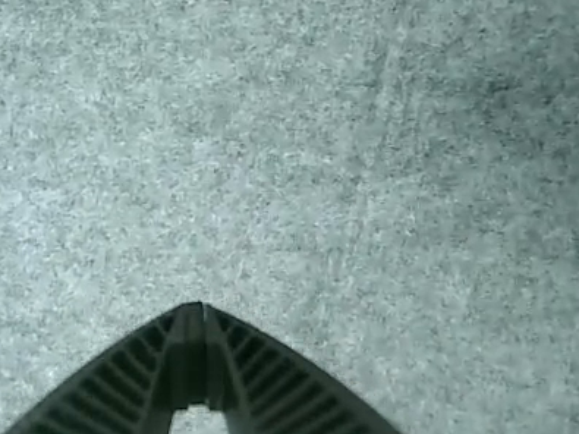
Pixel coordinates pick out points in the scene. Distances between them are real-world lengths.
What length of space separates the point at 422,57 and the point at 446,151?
0.04m

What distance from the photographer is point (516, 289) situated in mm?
249

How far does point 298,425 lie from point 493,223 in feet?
0.56

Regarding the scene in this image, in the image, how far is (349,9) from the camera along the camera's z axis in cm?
24.5

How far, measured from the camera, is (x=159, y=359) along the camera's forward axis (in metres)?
0.11

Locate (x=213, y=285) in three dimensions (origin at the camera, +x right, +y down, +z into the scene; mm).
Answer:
(-30, 27, 261)

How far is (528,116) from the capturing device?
24.3cm

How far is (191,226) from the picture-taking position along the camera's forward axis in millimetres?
259

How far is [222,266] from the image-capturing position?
0.26 m

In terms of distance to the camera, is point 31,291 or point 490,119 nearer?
point 490,119

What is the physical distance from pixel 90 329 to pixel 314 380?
184mm

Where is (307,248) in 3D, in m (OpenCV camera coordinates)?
(0.007, 0.012, 0.255)

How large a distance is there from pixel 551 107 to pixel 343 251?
8.9 cm

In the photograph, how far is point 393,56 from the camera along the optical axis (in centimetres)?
24.5

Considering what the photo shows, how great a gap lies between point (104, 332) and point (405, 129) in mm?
144

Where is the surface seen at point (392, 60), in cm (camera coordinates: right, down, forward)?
(3.7, -5.7, 24.6)

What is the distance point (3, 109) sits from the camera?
263mm

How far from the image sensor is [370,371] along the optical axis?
25.7 centimetres

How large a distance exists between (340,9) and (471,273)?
0.356 ft
